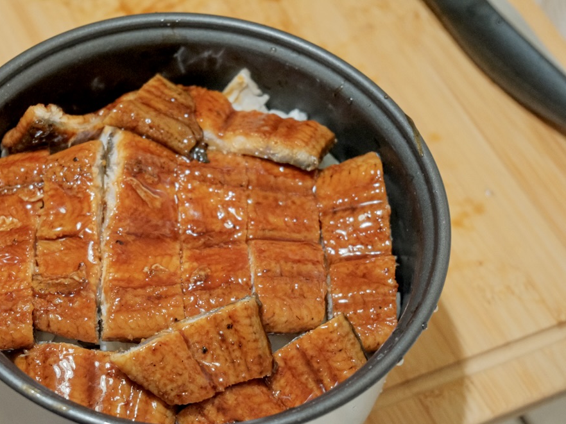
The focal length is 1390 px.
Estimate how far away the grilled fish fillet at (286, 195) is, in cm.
60.9
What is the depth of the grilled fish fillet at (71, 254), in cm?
59.3
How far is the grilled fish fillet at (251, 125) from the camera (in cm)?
62.3
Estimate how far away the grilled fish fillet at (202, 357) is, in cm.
55.5
